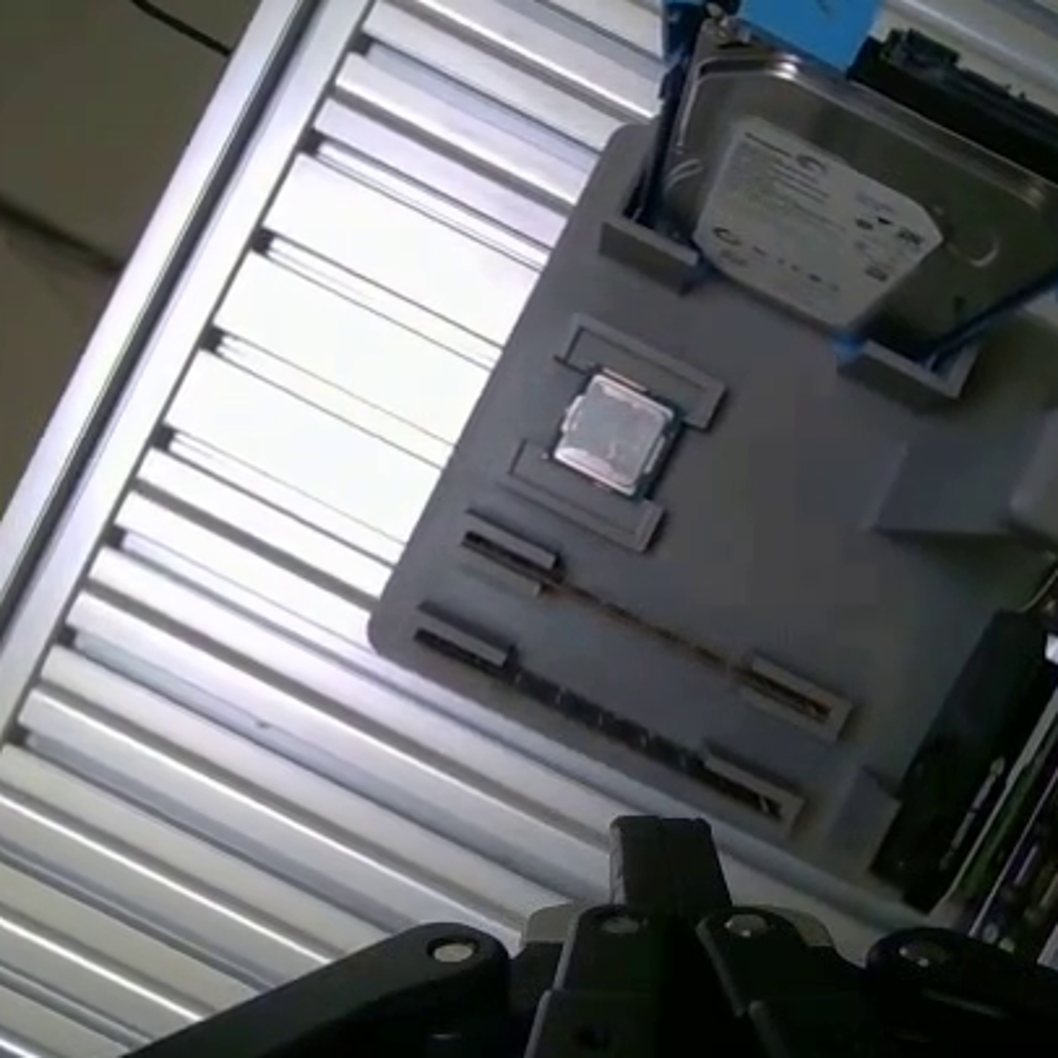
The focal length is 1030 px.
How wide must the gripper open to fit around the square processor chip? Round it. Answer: 0.03 meters
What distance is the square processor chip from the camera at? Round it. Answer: 0.35 meters
